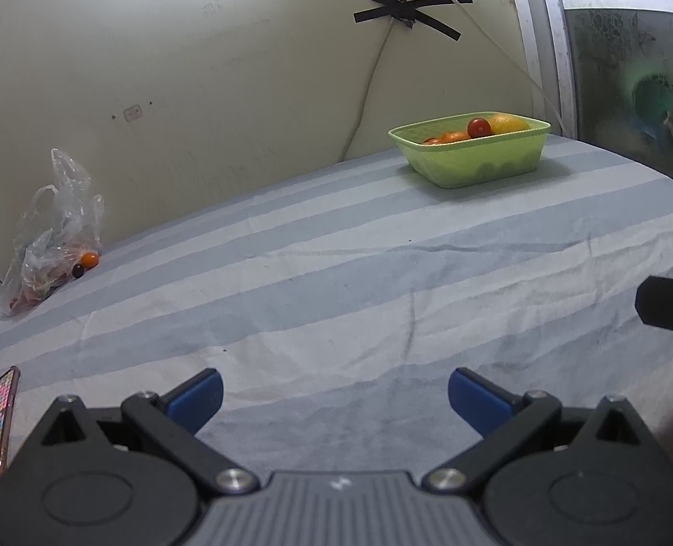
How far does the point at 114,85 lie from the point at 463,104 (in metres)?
0.64

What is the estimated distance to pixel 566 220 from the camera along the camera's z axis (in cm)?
26.3

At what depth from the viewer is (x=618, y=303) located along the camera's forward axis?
6.93 inches

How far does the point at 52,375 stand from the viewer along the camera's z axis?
268mm

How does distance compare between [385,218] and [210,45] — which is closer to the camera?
[385,218]

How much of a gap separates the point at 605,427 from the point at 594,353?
116 mm

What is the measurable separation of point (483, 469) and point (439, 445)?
0.317ft

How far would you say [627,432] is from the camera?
2.40 inches

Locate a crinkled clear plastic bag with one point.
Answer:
[54, 242]

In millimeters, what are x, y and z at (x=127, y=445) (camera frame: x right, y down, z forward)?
(-58, 47, 79)

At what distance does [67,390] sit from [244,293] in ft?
0.63

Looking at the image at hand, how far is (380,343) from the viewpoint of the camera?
0.21 meters

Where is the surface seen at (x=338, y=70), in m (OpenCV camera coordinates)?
(0.002, -0.346, 0.541)

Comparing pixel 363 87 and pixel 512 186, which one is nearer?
pixel 512 186

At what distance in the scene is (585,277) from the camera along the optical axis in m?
0.20

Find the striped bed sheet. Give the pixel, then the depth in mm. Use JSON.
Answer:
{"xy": [356, 271], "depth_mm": 279}

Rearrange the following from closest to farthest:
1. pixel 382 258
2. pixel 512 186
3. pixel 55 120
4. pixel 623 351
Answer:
1. pixel 623 351
2. pixel 382 258
3. pixel 512 186
4. pixel 55 120

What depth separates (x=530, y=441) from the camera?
2.71 inches

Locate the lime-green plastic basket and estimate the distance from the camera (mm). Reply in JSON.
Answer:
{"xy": [469, 154], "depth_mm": 332}

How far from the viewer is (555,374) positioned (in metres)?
0.16
